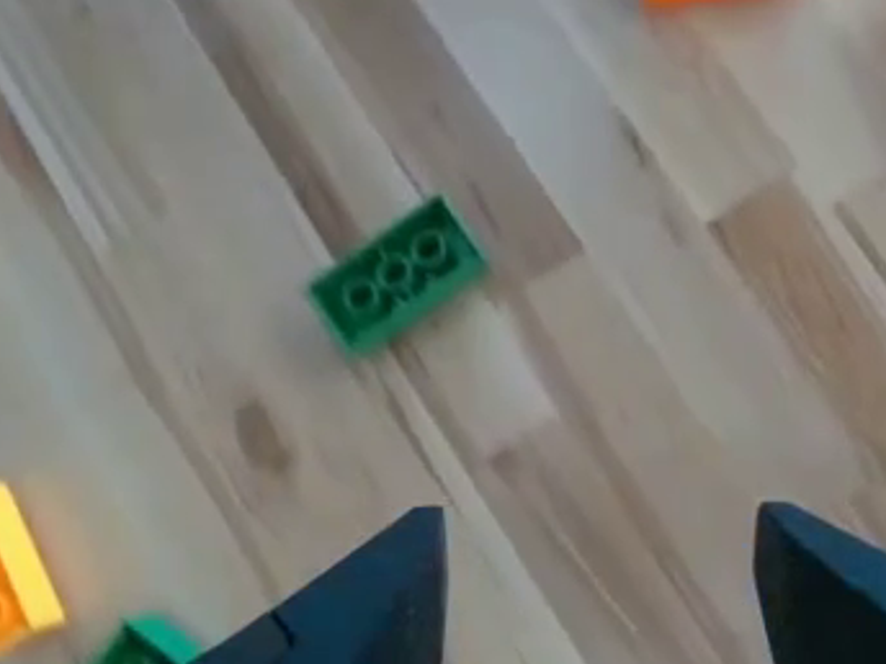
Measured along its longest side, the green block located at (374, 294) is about 2.6 inches.
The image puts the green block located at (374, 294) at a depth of 12.6 inches.
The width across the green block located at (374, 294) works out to 1.4 inches.
